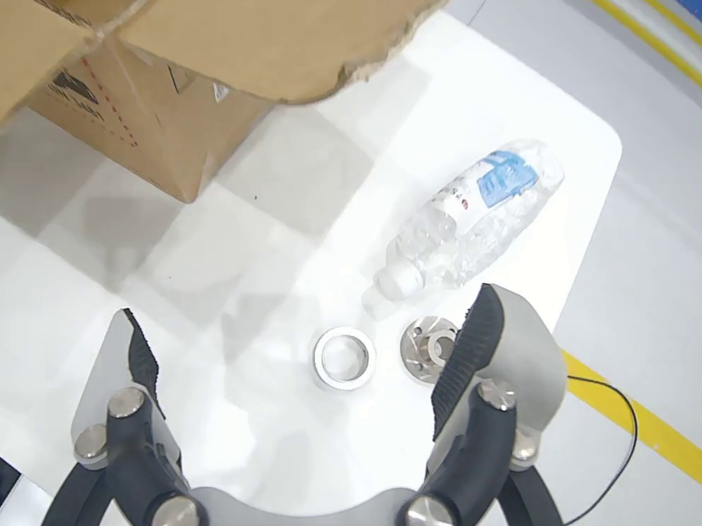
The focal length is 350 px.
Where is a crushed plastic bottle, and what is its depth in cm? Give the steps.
Pixel: (474, 218)
Edges: (383, 295), (554, 154)
Apparent span = sqrt((554 - 383)^2 + (295 - 154)^2) = 222 px
Actual span: about 18.8 cm
Depth = focal length * actual span / apparent span = 350 * 18.8 / 222 = 29.6 cm
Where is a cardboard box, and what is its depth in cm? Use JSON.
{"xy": [20, 31], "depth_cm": 12.9}
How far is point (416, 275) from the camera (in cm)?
27.3
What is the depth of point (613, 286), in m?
1.086
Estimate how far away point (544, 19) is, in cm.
133.0
